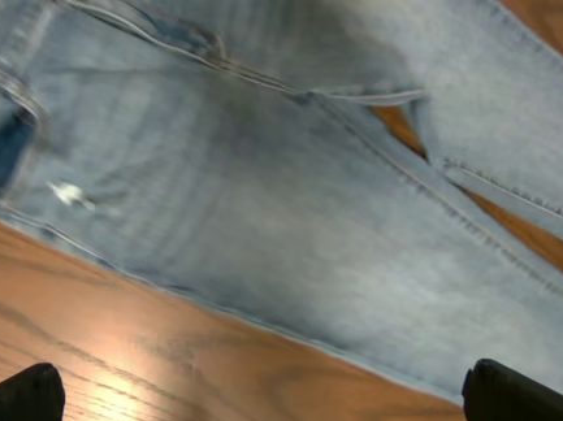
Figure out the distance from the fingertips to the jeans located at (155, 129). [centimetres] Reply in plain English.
Right now, the jeans located at (155, 129) is 32.8 centimetres from the gripper tips.
